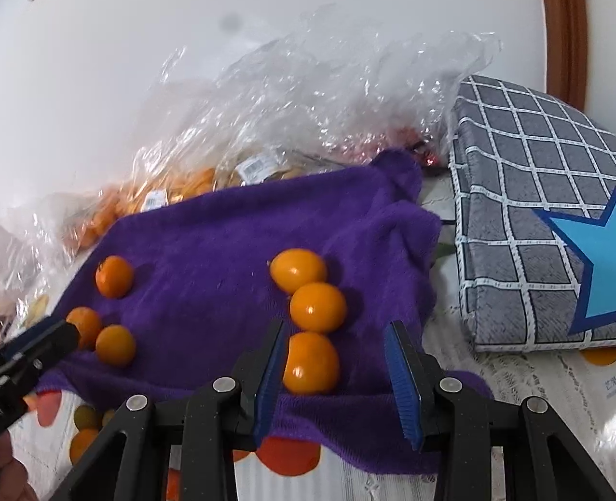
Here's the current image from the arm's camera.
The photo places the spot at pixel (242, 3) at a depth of 29.0 centimeters.
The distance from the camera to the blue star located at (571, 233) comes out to 15.4 centimeters.
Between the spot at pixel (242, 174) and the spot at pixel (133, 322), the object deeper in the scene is the spot at pixel (242, 174).
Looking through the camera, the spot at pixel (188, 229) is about 30.7 centimeters away.
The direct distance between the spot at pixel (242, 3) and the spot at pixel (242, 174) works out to 24.8 centimeters.
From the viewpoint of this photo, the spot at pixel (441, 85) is 21.0 centimeters away.
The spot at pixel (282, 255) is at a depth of 20.2 centimeters.
